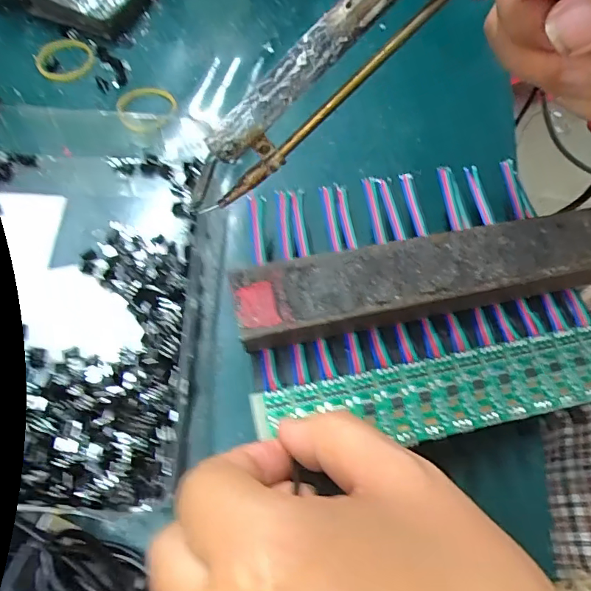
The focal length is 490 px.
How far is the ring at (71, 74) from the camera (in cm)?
29.9
